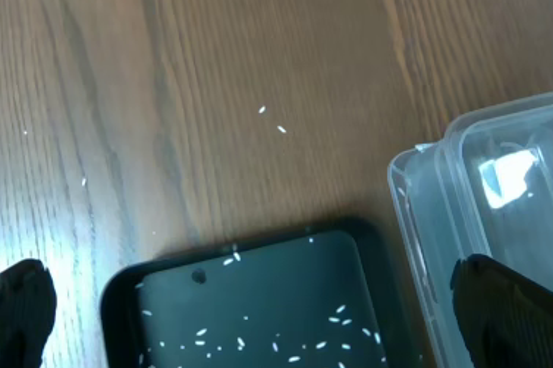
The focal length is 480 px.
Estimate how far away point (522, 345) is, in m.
0.074
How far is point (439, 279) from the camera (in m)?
0.334
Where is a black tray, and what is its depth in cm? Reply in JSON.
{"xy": [261, 295], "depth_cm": 33.1}
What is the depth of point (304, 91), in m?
0.367
